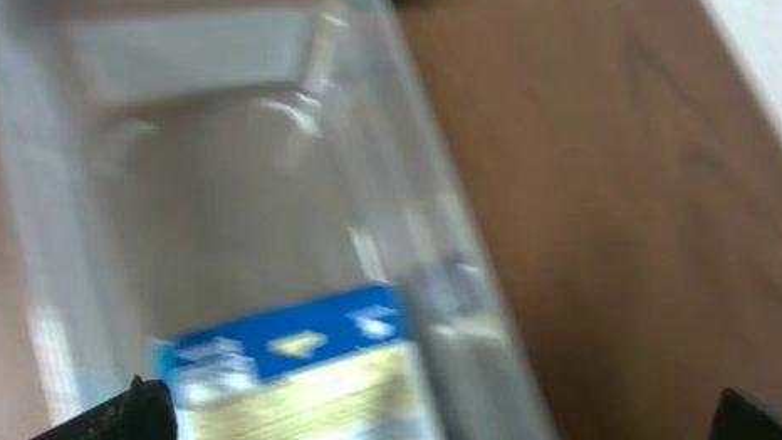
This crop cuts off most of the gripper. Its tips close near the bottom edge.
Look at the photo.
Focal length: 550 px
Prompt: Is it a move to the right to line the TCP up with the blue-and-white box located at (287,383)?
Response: no

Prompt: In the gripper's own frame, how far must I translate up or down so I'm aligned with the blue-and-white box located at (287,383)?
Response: down by 7.9 centimeters

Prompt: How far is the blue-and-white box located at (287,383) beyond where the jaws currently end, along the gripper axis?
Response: about 10.5 centimeters

